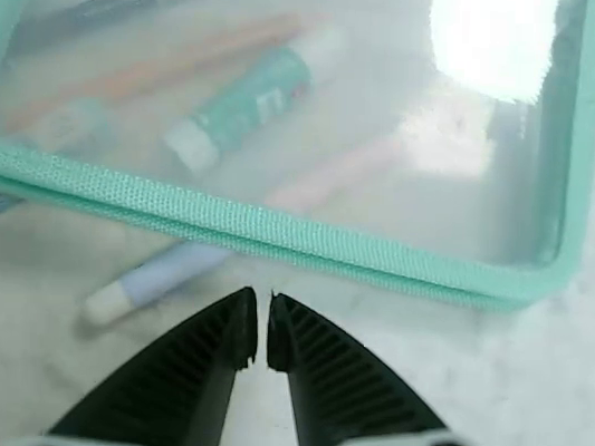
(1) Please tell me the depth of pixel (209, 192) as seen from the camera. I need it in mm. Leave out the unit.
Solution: 185
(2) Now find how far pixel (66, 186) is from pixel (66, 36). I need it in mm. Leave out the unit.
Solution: 102
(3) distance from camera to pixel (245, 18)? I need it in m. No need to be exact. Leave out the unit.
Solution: 0.22
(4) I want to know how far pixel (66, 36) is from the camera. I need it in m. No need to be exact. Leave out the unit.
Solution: 0.21
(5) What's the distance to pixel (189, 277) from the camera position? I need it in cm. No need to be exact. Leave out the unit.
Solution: 17
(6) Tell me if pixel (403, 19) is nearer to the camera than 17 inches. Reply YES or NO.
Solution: YES.
